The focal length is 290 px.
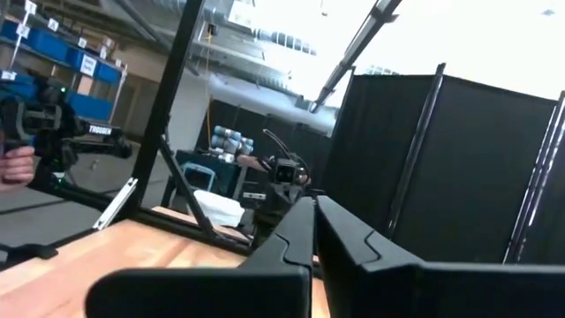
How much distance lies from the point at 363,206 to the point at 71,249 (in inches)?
47.75

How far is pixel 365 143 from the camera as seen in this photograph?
147.7 centimetres

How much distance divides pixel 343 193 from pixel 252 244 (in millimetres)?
845

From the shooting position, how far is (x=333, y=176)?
1545 mm

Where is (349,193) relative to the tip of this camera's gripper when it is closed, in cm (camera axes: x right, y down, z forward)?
(32.5, 15.5, 137.6)

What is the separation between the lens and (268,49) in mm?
4555

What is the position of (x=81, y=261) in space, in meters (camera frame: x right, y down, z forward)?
(-0.354, 0.175, 0.494)

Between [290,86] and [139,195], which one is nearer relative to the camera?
[139,195]

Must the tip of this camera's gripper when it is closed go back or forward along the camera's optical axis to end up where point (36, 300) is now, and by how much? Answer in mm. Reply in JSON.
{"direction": "forward", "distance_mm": 264}

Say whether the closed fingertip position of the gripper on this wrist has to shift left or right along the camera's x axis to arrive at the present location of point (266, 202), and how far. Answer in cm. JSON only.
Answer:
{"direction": "left", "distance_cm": 4.9}

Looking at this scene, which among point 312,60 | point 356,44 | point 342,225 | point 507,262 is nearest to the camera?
point 342,225

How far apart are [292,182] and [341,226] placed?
0.556 metres

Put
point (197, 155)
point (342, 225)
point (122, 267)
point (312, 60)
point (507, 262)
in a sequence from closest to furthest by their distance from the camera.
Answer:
point (342, 225)
point (122, 267)
point (507, 262)
point (197, 155)
point (312, 60)

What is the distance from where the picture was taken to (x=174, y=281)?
3.5 centimetres

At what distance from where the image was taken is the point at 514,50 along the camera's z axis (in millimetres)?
2707

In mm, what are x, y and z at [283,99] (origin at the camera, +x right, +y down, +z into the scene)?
(-11, -1011, 4751)

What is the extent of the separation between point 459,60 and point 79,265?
352.0 cm

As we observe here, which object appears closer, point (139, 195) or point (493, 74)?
point (139, 195)

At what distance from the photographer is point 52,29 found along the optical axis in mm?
3547

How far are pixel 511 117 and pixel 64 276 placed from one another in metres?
1.633

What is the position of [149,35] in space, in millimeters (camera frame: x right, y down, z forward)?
(-2070, -1911, 4355)

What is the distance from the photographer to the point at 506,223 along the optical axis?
126.2 centimetres

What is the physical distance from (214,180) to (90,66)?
264.0cm

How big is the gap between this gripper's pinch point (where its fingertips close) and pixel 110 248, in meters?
0.600

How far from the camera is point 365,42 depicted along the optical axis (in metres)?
2.795

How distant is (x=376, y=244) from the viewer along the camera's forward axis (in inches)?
2.72
